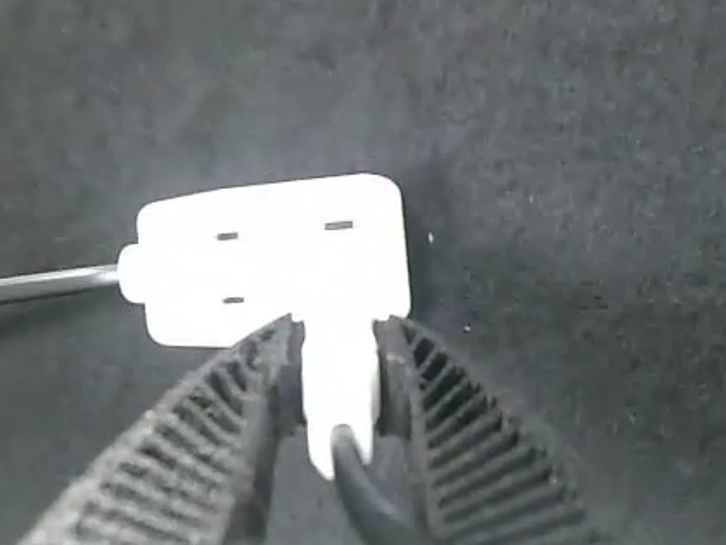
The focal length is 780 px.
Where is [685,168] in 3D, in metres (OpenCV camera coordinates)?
(0.062, -0.020, 0.149)

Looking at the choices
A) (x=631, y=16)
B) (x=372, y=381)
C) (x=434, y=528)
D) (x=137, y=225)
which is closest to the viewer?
(x=434, y=528)

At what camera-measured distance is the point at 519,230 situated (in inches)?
6.13

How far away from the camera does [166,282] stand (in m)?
0.15

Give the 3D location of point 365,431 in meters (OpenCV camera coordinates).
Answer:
(0.000, 0.024, 0.118)

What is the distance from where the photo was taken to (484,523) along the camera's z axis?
87 millimetres

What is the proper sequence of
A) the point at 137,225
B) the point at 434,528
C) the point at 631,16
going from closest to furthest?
the point at 434,528 → the point at 631,16 → the point at 137,225

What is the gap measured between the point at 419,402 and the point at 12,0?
13.5cm

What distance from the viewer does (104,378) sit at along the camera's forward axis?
17.5cm

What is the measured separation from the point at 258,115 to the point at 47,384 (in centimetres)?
7.6

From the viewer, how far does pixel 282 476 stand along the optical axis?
0.17 m

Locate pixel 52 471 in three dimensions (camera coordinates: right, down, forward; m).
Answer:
(-0.068, 0.044, 0.178)

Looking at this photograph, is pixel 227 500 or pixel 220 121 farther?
pixel 220 121

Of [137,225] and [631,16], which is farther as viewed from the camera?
[137,225]

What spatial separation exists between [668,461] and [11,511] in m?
0.14

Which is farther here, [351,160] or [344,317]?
[351,160]

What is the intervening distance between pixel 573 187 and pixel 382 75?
0.147 ft

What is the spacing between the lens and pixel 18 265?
178 millimetres

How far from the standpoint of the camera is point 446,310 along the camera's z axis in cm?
15.9

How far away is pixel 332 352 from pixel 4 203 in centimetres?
9.9

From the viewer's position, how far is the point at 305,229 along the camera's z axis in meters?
0.15

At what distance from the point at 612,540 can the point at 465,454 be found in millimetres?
20

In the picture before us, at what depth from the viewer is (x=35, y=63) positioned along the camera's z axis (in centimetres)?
17.5
